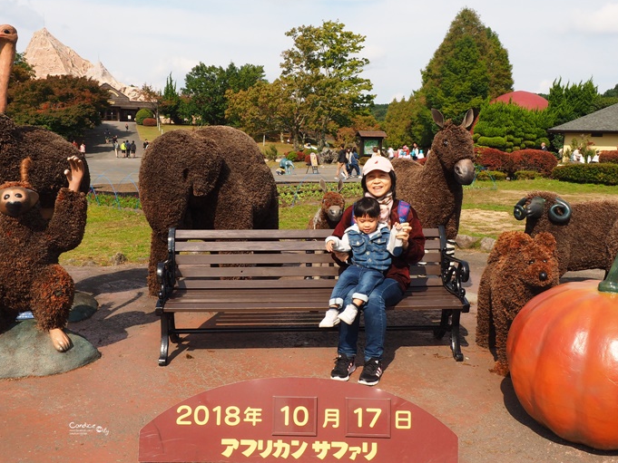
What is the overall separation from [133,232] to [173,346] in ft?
24.3

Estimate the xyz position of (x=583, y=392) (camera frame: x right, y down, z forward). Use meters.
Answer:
(1.67, 0.98, 3.35)

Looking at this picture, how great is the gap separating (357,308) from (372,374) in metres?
0.54

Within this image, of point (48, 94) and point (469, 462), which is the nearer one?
point (469, 462)

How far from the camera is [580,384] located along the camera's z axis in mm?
3357

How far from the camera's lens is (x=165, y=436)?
3.14 metres

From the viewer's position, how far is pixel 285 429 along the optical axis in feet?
10.2

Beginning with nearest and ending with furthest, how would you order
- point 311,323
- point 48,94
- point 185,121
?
point 311,323 < point 48,94 < point 185,121

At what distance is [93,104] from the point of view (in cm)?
4781

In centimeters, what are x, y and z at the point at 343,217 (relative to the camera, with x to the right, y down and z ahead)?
(32, -13, 503)

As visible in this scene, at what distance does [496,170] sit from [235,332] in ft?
82.4

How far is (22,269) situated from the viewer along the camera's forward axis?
4.66 meters

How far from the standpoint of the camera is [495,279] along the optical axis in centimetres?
468

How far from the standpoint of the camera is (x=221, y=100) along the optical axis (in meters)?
65.7

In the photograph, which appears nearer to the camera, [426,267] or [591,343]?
[591,343]

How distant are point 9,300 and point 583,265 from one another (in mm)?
5642

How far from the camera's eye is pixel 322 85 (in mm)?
42890

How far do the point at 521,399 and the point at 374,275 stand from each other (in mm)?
1446

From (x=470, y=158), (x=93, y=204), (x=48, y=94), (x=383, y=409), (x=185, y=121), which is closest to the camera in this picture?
(x=383, y=409)

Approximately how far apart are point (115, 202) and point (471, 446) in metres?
14.5

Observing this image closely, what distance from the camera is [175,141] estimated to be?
20.3 ft

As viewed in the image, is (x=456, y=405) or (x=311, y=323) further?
(x=311, y=323)

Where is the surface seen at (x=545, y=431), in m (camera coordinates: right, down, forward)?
(1.63, 1.38, 3.77)
